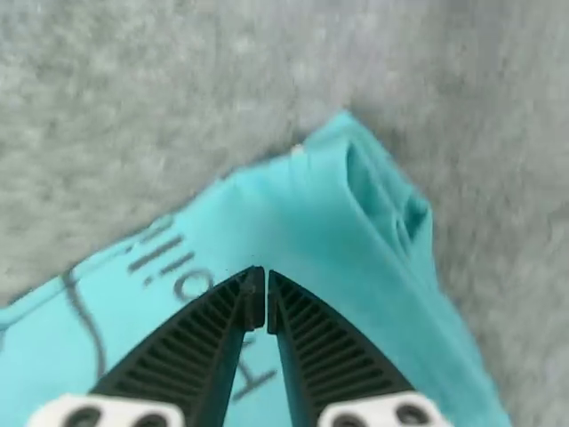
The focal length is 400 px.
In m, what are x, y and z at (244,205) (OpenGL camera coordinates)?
(-0.017, 0.003, -0.133)

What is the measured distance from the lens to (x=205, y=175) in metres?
0.142

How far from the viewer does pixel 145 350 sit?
0.091 metres

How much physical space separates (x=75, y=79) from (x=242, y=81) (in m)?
0.054

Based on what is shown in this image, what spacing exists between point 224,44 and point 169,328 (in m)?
0.094

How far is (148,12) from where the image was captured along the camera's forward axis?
0.435 ft

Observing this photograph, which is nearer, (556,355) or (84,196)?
(84,196)

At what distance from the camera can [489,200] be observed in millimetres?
159

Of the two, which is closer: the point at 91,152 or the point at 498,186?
the point at 91,152

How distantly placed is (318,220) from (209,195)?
39 mm

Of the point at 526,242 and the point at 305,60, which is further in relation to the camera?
the point at 526,242

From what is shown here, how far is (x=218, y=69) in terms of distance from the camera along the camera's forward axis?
0.138 metres

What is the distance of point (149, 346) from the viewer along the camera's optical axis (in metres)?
0.092

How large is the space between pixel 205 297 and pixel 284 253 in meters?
0.033

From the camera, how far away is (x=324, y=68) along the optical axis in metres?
0.143

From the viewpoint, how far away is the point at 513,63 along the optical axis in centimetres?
15.3

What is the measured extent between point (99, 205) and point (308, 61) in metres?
0.088

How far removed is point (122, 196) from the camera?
14.0 centimetres

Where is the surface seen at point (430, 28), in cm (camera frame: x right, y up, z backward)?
(5.0, 6.8, -14.7)

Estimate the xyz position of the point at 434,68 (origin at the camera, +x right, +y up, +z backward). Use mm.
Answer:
(52, 53, -149)

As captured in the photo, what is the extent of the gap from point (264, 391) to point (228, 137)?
0.092 meters
